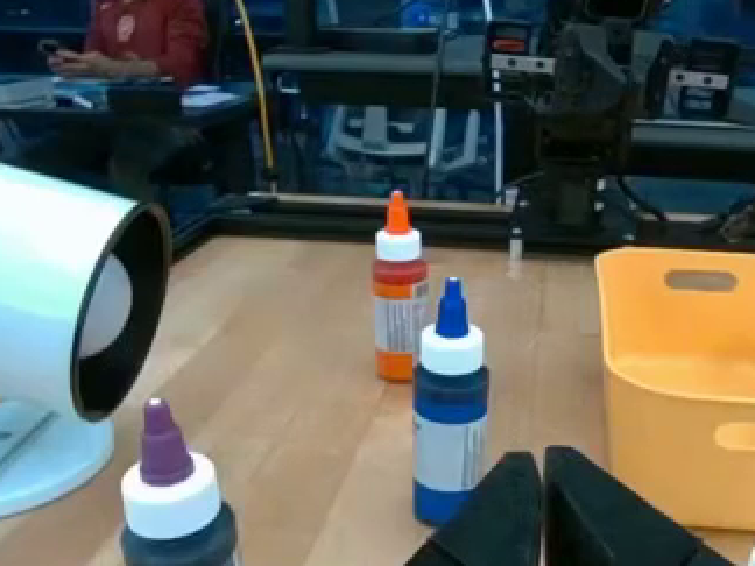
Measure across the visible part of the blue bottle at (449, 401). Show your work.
Real size ≈ 3.1 cm
Edge pixels: (415, 401), (485, 402)
Apparent size = √((485 − 415)² + (402 − 401)²) = 70 px
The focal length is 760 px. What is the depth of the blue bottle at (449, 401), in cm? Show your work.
Depth = focal length × real size / apparent size = 760 × 3.1 / 70 = 33.7 cm
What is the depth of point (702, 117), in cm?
57.6
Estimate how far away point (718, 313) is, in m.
0.504
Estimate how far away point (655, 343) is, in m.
0.520
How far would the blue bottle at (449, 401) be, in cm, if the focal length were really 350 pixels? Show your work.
Depth = focal length × real size / apparent size = 350 × 3.1 / 70 = 15.5 cm
